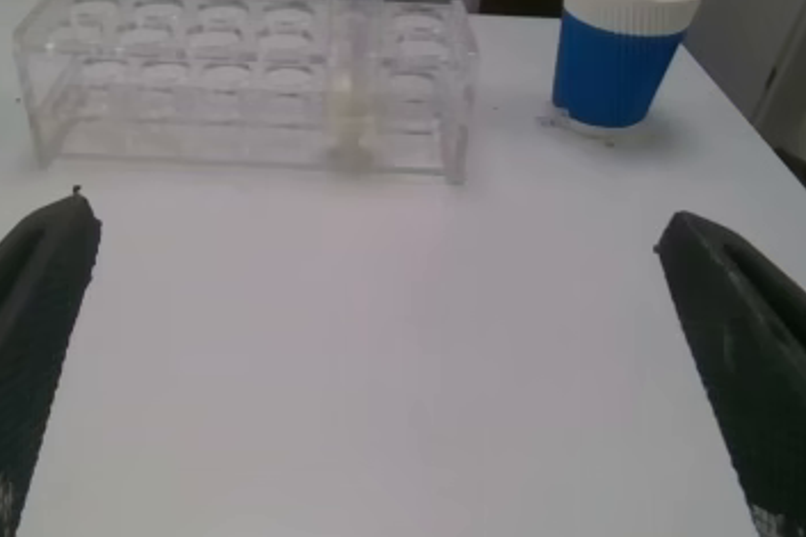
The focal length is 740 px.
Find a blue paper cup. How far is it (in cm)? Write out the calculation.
Position in the image: (624, 28)
Endpoints: (560, 37), (673, 52)
Size in pixels = √((673 − 560)² + (52 − 37)²) = 114 px
Actual size ≈ 6.3 cm
Distance = focal length × actual size / size in pixels = 740 × 6.3 / 114 = 40.9 cm
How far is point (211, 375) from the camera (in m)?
0.30
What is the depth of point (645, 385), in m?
0.30
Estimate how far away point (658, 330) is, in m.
0.33
